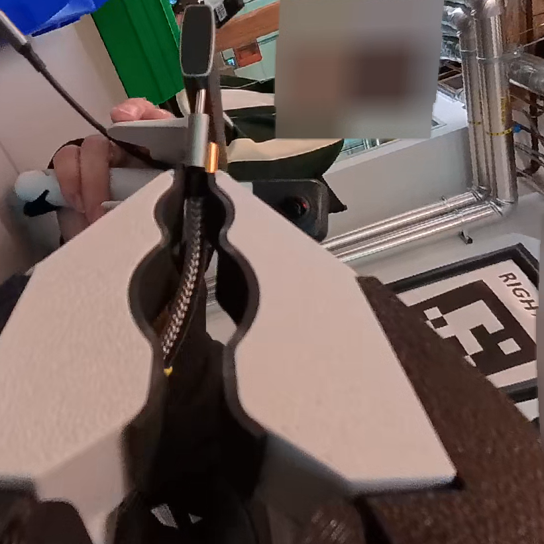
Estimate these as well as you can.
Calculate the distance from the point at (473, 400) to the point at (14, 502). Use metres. 0.061 m
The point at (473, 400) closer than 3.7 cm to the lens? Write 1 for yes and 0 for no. 0
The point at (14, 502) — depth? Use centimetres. 6.0 cm
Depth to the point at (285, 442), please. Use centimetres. 7.1 cm
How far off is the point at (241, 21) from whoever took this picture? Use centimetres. 374.8 cm
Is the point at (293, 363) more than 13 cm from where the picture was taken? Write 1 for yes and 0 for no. 0
